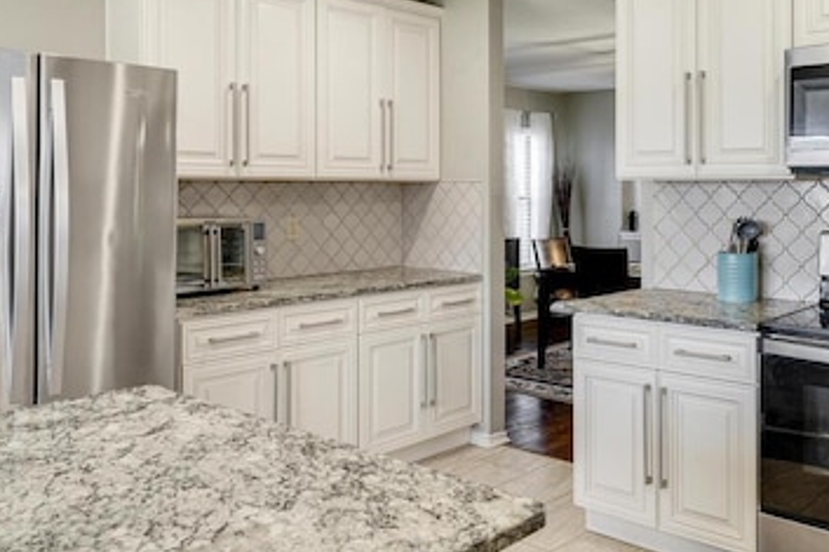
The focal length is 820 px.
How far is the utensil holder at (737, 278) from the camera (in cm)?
320.3
